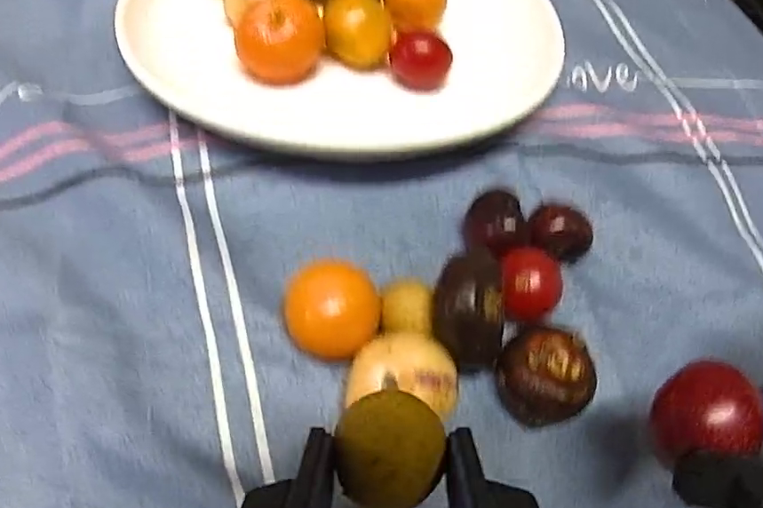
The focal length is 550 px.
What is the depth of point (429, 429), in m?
0.12
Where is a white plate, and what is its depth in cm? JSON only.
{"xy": [503, 34], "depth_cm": 30.4}
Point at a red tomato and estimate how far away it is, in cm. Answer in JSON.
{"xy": [532, 282], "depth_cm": 21.3}
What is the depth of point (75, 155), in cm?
22.1
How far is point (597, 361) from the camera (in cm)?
22.7
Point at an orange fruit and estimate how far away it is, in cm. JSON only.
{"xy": [330, 298], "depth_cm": 19.2}
